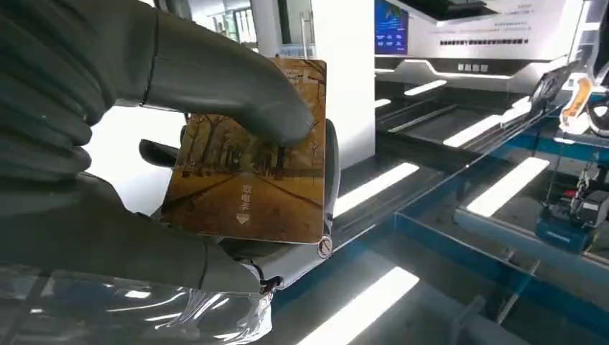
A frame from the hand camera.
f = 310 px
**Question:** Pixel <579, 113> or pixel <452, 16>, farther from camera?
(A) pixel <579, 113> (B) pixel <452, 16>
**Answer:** (A) pixel <579, 113>

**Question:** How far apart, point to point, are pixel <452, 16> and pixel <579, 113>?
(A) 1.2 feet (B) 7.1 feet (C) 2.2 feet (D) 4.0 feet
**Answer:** (D) 4.0 feet

